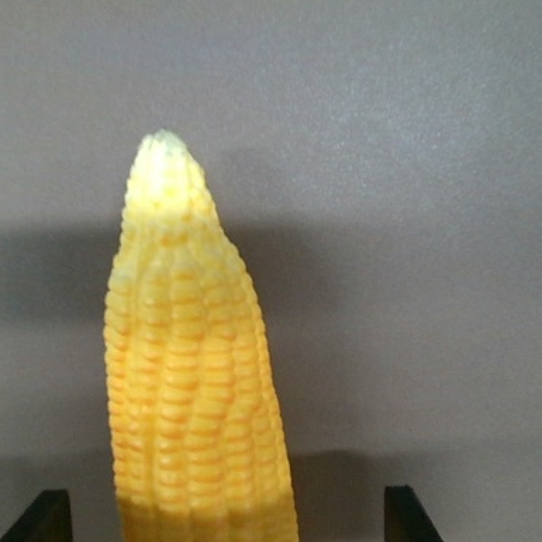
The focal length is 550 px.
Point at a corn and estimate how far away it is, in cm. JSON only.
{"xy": [203, 490], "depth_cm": 13.6}
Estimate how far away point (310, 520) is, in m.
0.174
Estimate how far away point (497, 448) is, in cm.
16.7
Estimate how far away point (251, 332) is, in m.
0.139
